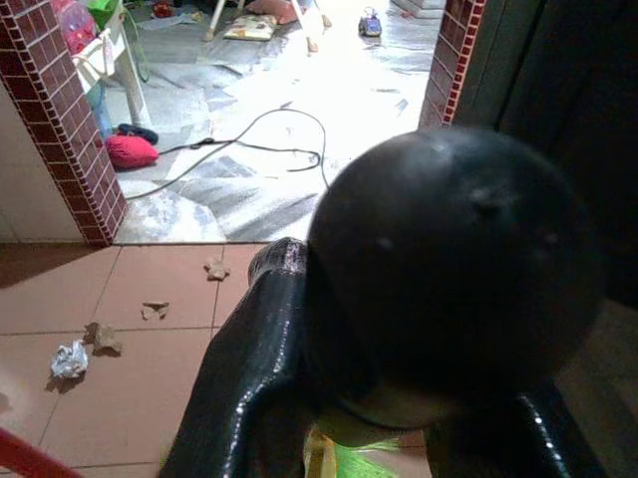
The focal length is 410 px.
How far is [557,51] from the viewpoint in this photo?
838 millimetres

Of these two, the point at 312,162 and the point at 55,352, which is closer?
the point at 55,352

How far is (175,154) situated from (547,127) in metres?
1.200

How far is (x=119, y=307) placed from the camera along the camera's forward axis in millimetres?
1000

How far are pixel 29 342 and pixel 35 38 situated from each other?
2.168 feet

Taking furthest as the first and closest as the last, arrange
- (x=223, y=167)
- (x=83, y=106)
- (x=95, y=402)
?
(x=223, y=167), (x=83, y=106), (x=95, y=402)

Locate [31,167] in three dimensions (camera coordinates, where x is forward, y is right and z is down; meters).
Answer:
(0.983, -0.698, -0.156)

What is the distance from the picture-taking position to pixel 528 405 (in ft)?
0.241

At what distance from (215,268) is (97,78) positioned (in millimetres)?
651

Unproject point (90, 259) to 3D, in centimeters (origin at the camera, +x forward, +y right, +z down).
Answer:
(111.4, -63.0, 7.5)

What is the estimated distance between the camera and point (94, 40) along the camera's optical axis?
1167 millimetres

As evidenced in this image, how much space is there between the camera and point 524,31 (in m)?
0.854

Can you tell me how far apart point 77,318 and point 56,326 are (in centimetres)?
4.6

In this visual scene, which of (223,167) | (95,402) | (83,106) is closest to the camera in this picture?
(95,402)

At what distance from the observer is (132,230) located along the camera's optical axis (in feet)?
3.938

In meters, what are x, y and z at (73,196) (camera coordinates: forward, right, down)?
(1.038, -0.630, -0.091)

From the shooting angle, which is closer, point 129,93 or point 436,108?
point 436,108

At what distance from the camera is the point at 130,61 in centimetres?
141.5

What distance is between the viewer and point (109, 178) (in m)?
1.140

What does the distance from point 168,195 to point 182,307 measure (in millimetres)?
466

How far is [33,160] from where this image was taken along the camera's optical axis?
3.181 feet

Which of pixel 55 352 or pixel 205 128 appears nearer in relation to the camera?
pixel 55 352

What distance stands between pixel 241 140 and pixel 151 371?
0.968 metres
